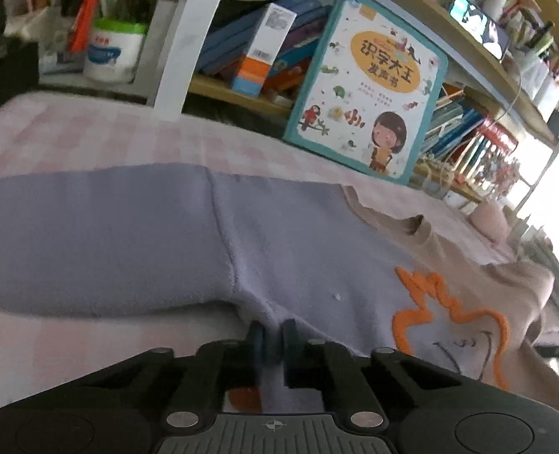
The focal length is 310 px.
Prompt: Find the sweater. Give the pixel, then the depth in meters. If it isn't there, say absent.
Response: (283, 252), 0.22m

